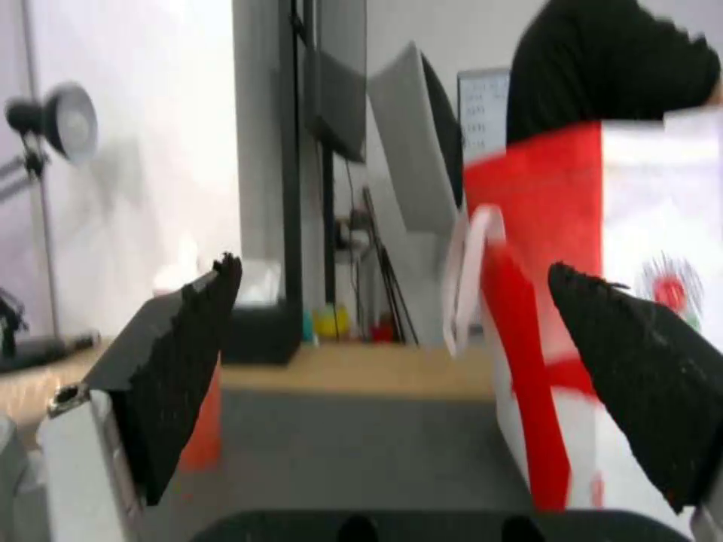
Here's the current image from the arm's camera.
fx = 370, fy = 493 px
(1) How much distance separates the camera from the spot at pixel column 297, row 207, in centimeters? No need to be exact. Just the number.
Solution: 102
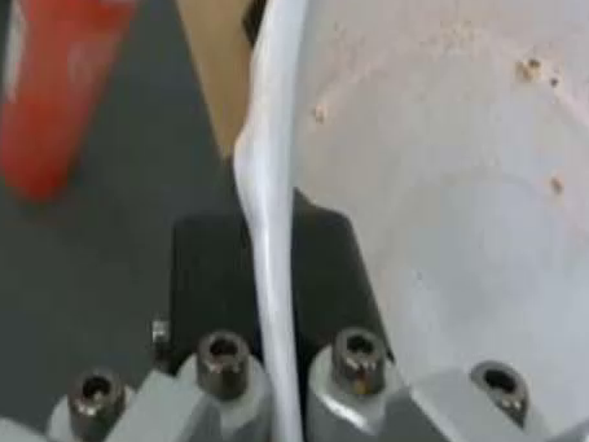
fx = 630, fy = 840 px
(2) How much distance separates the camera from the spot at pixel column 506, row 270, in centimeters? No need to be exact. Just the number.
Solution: 21
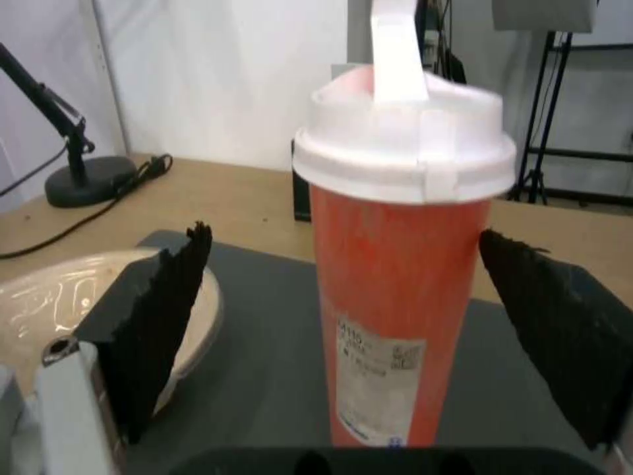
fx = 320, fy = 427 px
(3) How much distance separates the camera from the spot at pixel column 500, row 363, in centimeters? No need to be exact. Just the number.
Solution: 27
